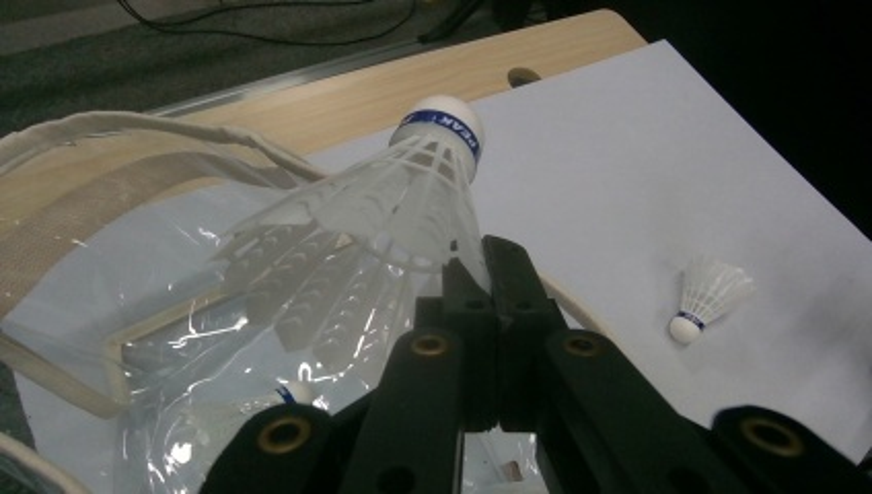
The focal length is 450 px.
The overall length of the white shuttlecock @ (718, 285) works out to 7 cm.
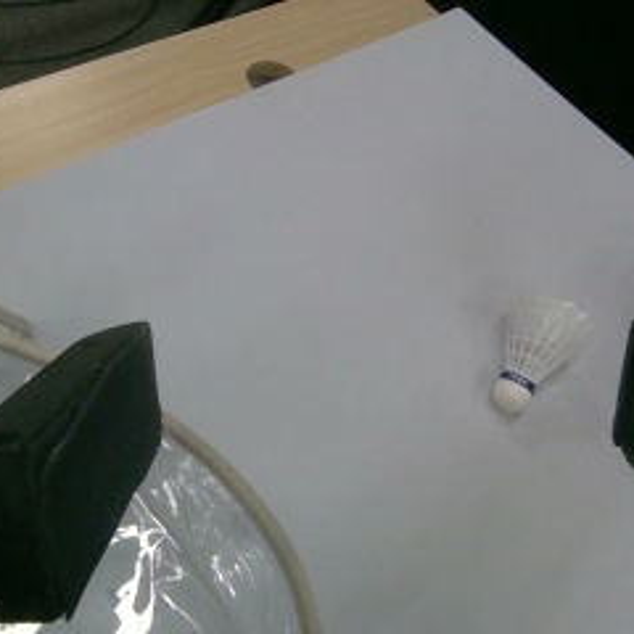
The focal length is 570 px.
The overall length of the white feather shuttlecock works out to 7 cm.
